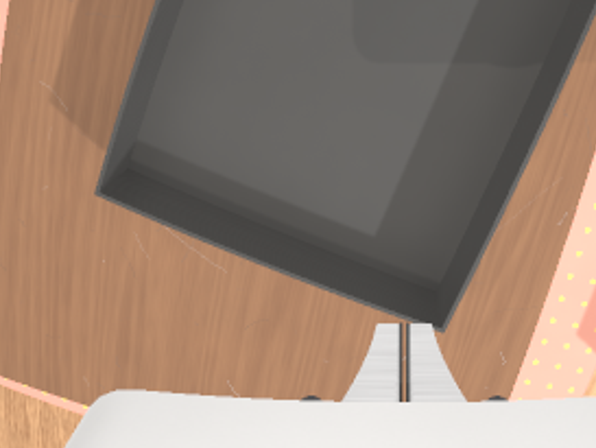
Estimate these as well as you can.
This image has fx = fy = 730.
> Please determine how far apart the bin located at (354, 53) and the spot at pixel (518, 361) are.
Approximately 23.9 centimeters
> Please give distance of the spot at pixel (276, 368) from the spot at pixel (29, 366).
Approximately 19.4 centimeters
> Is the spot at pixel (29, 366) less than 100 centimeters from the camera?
Yes
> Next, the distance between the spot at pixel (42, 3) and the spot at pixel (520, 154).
Approximately 31.0 centimeters
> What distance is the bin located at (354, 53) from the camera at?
Approximately 41.8 centimeters
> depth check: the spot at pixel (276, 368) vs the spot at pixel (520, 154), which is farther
The spot at pixel (276, 368)
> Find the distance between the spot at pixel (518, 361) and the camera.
Approximately 48.3 centimeters
